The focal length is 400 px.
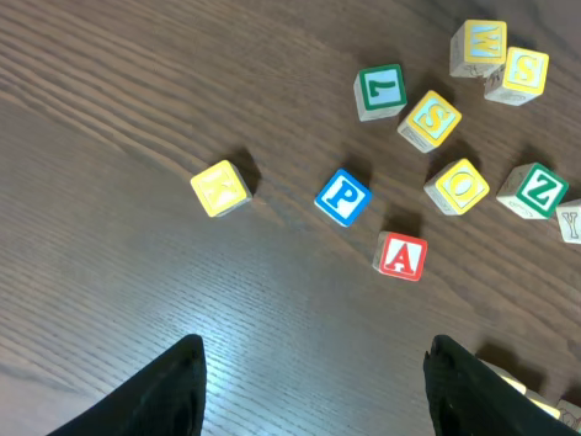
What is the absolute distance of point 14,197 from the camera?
0.316 meters

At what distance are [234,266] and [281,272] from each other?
36 millimetres

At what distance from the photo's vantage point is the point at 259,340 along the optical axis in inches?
12.16

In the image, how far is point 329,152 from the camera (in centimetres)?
30.7

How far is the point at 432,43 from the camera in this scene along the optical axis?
0.304 m

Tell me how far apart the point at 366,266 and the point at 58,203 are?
24.1 centimetres

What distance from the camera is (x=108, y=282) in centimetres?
31.3

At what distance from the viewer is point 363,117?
29.6 cm

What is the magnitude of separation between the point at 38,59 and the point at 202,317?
23.4 centimetres

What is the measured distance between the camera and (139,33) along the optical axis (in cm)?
31.3

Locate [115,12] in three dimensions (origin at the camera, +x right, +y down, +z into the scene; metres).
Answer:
(-0.135, -0.158, 0.313)

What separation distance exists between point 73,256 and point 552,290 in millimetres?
371

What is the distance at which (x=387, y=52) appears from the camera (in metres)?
0.305

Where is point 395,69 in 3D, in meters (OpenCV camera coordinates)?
(0.074, -0.103, 0.275)

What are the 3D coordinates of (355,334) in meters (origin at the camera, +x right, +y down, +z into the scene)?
(0.050, 0.090, 0.306)

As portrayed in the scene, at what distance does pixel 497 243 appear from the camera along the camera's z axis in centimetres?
30.1

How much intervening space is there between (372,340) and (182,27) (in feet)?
0.925

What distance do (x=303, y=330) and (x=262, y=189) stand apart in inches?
4.45
